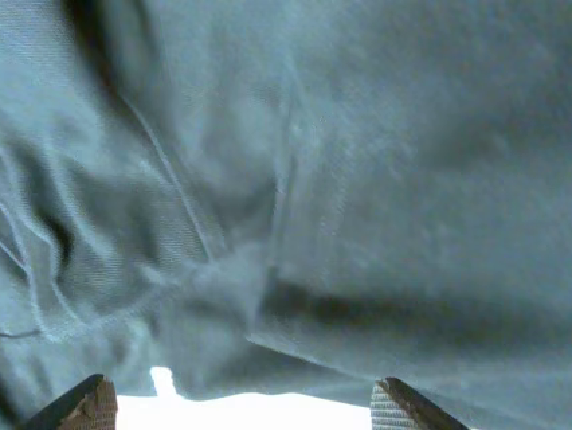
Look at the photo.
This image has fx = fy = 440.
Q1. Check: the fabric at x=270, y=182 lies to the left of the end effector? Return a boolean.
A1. false

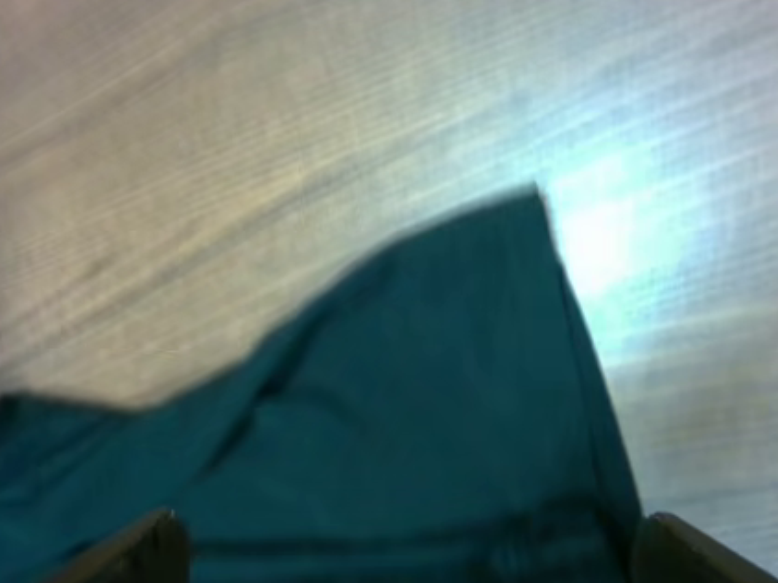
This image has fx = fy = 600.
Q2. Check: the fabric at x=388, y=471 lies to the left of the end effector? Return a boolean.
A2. true

